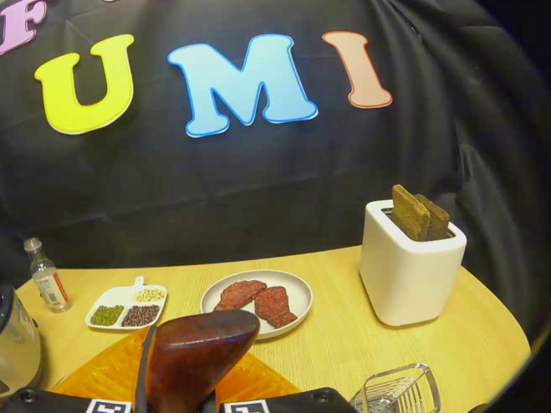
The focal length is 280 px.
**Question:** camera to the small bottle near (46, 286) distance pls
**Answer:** about 14.5 inches

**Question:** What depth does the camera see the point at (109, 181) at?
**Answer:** about 22.8 inches

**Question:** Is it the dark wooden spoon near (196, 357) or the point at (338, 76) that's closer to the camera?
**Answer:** the dark wooden spoon near (196, 357)

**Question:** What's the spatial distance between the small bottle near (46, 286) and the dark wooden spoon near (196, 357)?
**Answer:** about 21.5 inches

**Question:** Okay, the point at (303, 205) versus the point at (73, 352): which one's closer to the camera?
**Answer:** the point at (73, 352)

